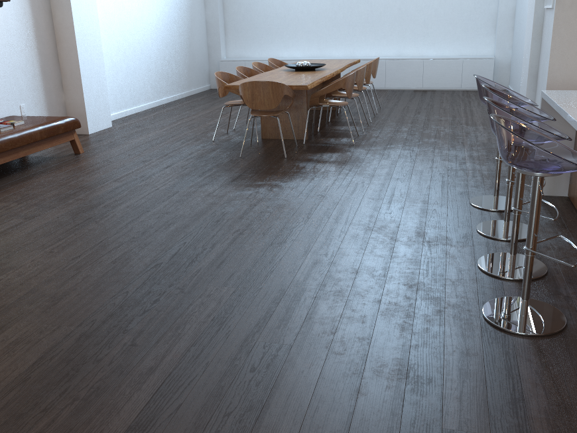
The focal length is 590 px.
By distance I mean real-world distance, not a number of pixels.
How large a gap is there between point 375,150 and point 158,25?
5681mm

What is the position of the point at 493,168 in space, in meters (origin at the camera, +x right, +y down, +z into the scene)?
(2.02, -0.47, 5.76)

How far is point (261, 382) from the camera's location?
2.51 meters

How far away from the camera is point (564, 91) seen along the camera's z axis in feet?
15.0

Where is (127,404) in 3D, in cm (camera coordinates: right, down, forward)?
(-66, 76, 240)

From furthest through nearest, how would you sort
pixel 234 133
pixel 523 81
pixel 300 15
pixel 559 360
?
pixel 300 15, pixel 234 133, pixel 523 81, pixel 559 360

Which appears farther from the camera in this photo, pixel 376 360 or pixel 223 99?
pixel 223 99

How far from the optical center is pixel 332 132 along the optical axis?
7.77 metres

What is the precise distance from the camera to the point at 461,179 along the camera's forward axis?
5427mm

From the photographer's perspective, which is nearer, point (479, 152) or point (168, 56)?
point (479, 152)

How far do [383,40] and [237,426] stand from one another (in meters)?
10.9

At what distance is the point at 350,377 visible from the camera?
252cm

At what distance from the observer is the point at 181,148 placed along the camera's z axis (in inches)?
279

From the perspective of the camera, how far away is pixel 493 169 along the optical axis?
5733 mm

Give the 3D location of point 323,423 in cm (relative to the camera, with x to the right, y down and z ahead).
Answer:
(13, 79, 225)

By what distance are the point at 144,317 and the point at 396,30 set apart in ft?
33.4

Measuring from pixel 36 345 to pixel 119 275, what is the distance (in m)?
0.81

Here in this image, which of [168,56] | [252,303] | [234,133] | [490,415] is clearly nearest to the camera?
[490,415]

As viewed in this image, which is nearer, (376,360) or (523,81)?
(376,360)

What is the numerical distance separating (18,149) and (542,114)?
193 inches

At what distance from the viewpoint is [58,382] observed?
8.38 feet

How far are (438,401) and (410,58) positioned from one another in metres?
10.1

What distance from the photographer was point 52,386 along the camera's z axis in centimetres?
253
